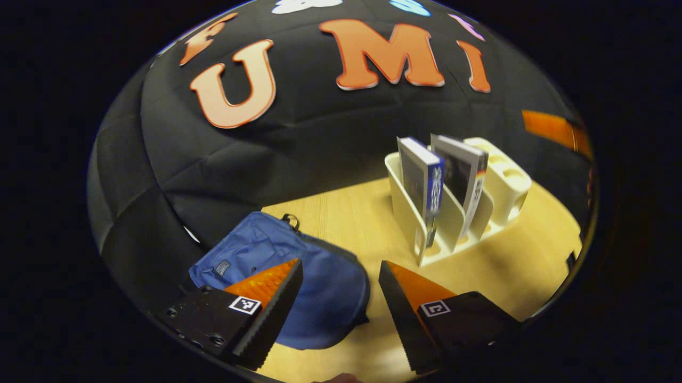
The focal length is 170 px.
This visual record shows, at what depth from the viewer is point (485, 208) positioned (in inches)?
10.69

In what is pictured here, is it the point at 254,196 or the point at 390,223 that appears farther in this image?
the point at 254,196

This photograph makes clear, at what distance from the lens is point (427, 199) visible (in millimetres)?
259

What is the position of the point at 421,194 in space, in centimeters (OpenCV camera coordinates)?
(14.6, -0.4, 28.0)

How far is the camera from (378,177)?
0.663 m

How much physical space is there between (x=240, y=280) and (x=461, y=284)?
1.575 feet

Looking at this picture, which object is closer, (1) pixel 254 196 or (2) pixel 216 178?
(2) pixel 216 178

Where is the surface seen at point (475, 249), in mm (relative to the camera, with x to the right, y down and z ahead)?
(328, 146, 297)

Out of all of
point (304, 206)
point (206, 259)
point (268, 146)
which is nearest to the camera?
point (206, 259)

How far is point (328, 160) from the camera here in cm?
58.0

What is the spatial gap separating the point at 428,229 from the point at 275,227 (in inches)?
14.62

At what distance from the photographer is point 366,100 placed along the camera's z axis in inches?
16.86

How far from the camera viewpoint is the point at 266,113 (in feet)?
1.373

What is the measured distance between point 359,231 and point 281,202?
1.331ft

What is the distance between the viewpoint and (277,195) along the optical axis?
67.8 centimetres

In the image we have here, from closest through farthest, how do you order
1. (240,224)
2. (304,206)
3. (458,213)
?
(458,213), (240,224), (304,206)

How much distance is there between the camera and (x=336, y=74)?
359 millimetres

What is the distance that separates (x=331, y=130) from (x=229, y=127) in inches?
13.24

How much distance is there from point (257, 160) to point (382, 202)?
46.5 centimetres

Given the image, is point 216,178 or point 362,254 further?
point 216,178

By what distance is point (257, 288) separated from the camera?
0.286 feet

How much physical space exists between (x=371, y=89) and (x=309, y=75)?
184 mm

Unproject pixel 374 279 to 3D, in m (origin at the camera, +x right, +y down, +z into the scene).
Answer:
(0.075, 0.209, 0.330)
